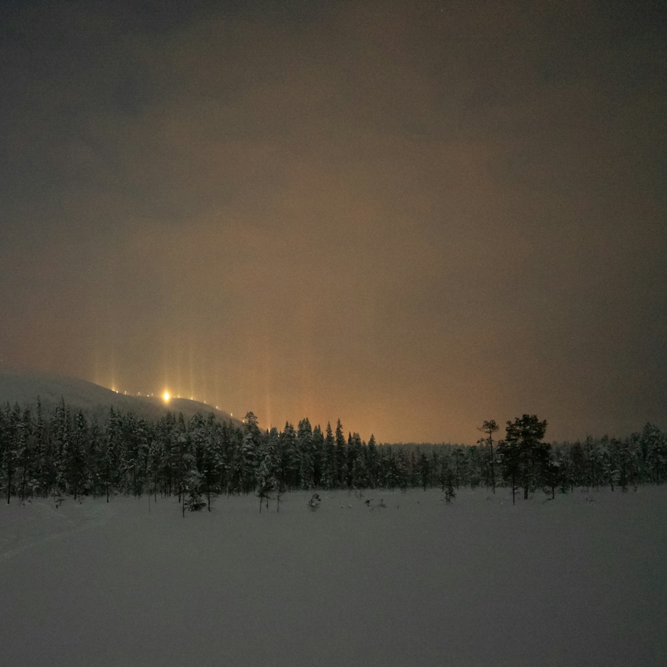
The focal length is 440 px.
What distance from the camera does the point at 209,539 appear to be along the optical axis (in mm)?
36469

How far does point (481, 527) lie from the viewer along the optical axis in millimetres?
40031

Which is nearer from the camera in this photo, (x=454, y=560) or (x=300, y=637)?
(x=300, y=637)

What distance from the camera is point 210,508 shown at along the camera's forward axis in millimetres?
58656

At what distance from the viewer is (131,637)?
16781 millimetres

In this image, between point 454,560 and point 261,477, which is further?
point 261,477

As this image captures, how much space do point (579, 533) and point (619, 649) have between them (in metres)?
23.4

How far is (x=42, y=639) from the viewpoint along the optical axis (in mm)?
16609

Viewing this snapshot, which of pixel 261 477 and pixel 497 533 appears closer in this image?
pixel 497 533

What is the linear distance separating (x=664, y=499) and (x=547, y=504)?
57.2 ft

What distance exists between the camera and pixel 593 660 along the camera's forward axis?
1434 cm

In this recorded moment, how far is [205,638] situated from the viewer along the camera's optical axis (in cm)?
1662

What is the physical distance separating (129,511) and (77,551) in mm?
30537

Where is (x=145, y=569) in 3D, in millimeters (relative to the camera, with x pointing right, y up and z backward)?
(-11436, -14351, -26656)

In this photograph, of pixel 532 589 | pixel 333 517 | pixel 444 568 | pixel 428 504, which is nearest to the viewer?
pixel 532 589

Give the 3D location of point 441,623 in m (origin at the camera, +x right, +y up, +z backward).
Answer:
(4.31, -11.52, -17.45)

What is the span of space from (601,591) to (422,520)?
27167 millimetres

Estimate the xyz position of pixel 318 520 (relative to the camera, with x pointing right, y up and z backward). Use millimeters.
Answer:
(-1649, -20554, -48250)

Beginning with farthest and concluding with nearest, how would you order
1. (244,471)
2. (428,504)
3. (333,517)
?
(244,471) → (428,504) → (333,517)

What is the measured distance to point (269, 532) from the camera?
40188 millimetres

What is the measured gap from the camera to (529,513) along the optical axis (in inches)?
1911

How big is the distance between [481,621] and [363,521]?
99.0 ft

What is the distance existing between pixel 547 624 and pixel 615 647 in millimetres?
2490
